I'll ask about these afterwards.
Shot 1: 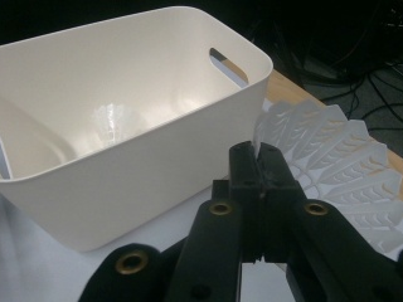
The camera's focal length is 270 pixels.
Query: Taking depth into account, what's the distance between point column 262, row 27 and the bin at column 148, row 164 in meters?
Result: About 1.4 metres.
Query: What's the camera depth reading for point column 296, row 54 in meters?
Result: About 1.5 metres.
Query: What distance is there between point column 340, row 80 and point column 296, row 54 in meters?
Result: About 0.3 metres.
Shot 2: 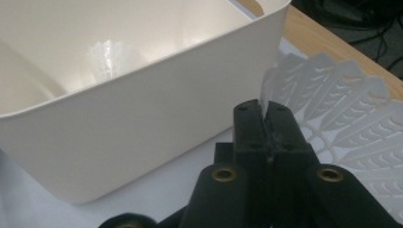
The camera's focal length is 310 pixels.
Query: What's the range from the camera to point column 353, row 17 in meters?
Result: About 1.5 metres.
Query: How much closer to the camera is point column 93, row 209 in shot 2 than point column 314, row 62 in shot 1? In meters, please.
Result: 1.3 metres.
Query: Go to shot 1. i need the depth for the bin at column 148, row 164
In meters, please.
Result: About 0.2 metres.
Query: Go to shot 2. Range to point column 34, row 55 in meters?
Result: About 0.3 metres.
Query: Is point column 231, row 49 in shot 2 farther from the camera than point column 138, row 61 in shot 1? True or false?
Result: False.
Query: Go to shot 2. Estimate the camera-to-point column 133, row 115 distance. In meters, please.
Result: About 0.2 metres.
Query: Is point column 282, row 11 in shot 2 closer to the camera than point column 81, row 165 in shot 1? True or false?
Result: False.
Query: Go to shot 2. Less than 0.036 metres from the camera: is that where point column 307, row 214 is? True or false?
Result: False.
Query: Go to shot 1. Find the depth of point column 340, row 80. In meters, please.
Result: About 1.5 metres.
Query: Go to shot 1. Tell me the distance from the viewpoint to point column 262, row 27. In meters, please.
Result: About 1.4 metres.
